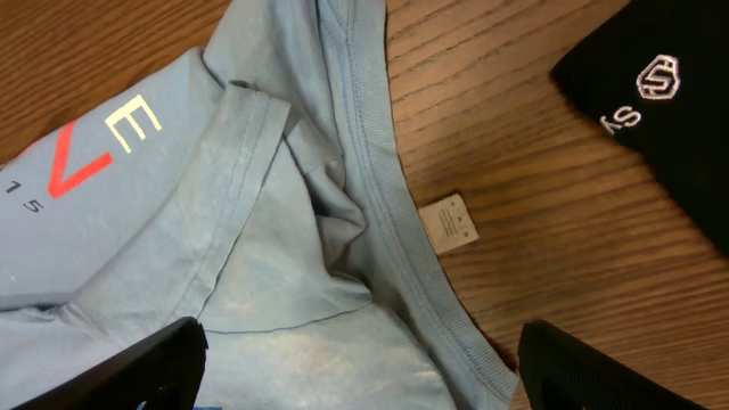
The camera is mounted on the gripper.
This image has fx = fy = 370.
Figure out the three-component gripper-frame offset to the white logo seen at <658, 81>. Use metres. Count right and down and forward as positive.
(0.121, -0.054, 0.085)

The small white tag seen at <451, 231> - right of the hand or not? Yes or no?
yes

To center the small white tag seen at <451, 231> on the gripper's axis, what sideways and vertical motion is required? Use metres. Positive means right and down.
(0.047, 0.024)

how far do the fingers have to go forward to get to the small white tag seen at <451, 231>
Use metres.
0.101

